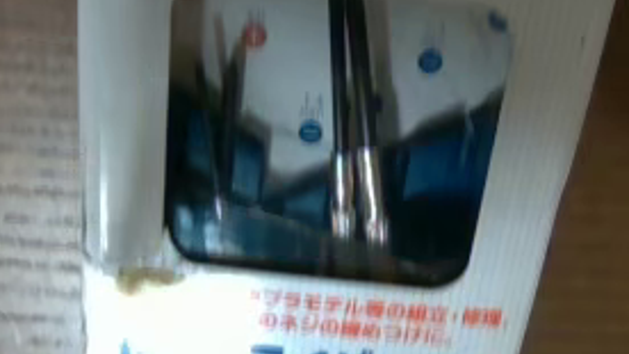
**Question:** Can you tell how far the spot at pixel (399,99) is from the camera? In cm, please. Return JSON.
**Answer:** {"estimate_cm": 11.2}

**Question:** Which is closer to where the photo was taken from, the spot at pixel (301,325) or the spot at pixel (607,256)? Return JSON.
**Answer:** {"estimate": "spot at pixel (301,325)"}

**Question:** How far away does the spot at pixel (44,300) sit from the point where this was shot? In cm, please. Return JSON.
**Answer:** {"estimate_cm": 14.6}

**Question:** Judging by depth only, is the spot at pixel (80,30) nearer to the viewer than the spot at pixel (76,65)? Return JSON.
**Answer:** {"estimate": true}

